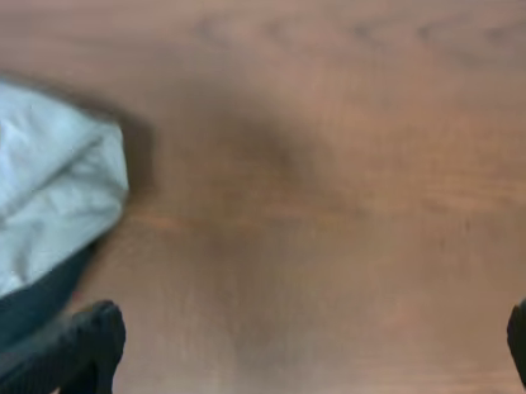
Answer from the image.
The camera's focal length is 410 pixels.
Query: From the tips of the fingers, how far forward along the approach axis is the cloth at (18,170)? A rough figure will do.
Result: 0.17 meters.
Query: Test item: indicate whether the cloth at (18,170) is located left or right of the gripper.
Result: left
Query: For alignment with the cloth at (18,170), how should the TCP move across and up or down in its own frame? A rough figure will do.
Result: 0.19 meters left; 0.04 meters down.
